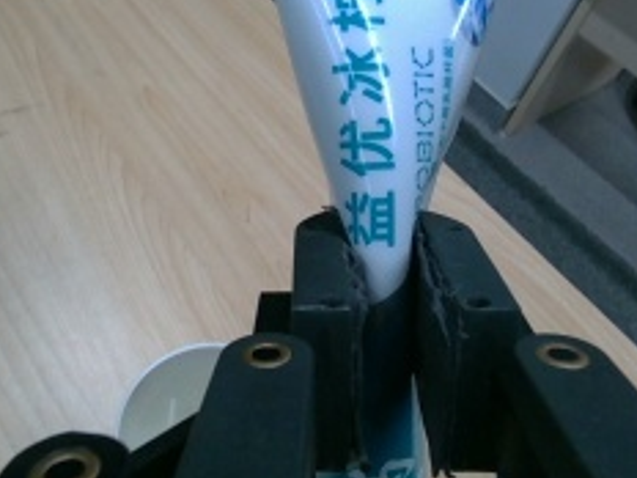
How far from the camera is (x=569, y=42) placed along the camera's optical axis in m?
1.392

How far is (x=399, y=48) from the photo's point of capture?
0.085m

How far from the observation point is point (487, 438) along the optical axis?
79mm

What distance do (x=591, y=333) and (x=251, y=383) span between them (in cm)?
42.6

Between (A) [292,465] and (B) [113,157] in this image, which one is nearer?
(A) [292,465]

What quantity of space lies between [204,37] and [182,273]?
0.260 m

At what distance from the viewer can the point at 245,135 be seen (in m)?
0.475

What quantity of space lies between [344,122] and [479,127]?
1595 millimetres

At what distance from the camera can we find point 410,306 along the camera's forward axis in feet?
0.312

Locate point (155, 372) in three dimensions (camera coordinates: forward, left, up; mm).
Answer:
(243, 66, -54)

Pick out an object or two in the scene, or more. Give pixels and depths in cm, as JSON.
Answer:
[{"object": "white tube", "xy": [383, 59], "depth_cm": 8.5}]

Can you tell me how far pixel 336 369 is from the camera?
78 mm

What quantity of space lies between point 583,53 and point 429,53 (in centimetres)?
167.0

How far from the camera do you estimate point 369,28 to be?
8.4 centimetres

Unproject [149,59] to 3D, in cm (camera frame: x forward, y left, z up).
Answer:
(50.6, 14.4, 15.3)

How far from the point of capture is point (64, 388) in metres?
0.324

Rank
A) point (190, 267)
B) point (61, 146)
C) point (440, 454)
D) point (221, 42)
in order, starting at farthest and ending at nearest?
point (221, 42), point (61, 146), point (190, 267), point (440, 454)

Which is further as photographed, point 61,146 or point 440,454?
point 61,146
